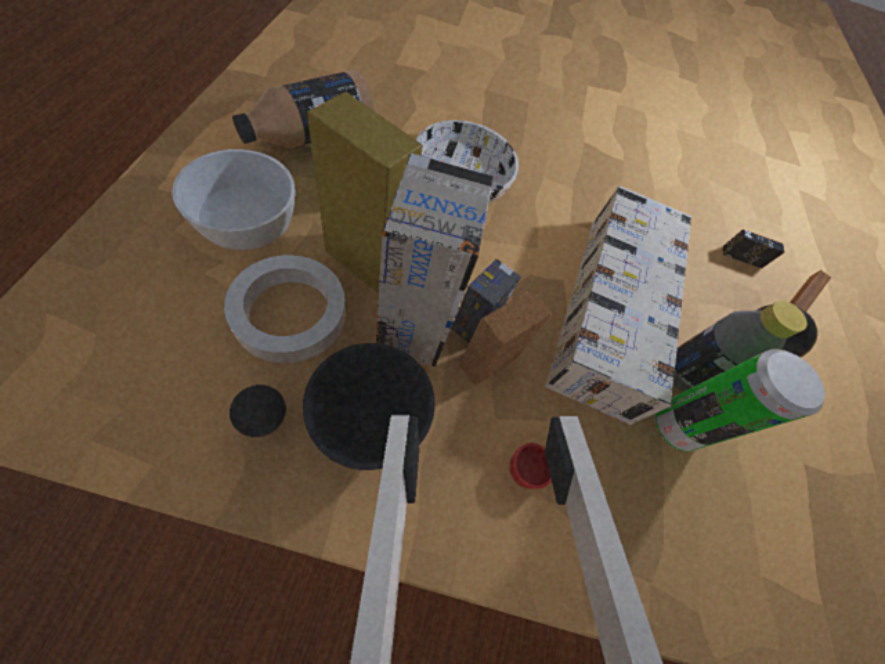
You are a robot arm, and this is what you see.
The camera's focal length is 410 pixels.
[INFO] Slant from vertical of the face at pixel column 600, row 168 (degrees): 90
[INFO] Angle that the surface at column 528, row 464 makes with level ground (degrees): 0
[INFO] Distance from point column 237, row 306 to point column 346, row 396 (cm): 13.1
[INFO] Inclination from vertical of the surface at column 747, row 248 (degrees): 1
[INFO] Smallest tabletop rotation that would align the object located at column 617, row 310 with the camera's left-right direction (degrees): 68
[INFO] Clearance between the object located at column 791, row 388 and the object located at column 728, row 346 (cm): 1.6
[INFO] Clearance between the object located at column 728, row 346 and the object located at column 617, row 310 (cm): 2.6
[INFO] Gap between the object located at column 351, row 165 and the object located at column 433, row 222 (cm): 0.8
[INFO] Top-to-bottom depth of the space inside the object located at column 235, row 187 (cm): 3.7
